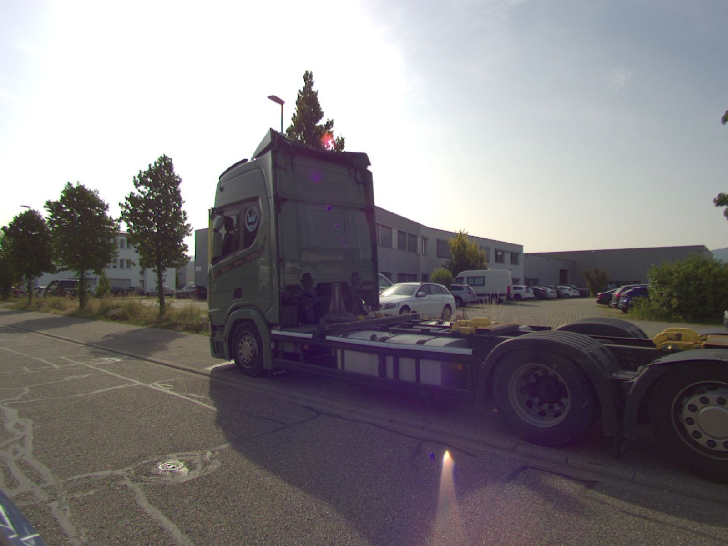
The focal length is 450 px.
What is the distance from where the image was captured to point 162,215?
52.7 ft

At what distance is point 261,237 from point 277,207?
51 cm

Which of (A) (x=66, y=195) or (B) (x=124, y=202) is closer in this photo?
(B) (x=124, y=202)

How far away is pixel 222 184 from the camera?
792cm

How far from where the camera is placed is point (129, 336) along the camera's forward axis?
42.5 ft

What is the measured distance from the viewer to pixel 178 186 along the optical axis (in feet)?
53.8

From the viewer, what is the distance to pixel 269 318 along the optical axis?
22.8 feet

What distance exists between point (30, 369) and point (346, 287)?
586cm

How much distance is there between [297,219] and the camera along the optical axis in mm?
7193

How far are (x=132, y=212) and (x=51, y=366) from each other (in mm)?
8737

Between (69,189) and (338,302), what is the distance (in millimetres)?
19189

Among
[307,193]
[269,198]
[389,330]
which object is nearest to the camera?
[389,330]

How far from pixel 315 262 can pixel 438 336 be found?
8.37ft

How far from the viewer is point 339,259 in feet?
25.8

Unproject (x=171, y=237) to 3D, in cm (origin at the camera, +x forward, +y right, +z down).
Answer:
(1580, -678, -122)

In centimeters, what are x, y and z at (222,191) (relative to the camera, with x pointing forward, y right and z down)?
(790, -249, -139)

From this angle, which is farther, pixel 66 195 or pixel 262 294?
pixel 66 195

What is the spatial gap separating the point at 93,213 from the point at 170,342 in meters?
13.2

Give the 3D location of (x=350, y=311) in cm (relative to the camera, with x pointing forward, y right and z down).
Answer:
(815, -26, 68)

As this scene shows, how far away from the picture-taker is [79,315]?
64.7ft

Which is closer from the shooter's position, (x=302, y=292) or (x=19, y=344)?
(x=302, y=292)

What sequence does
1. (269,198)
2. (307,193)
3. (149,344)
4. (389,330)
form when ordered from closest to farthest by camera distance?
1. (389,330)
2. (269,198)
3. (307,193)
4. (149,344)

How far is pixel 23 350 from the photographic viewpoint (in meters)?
10.5
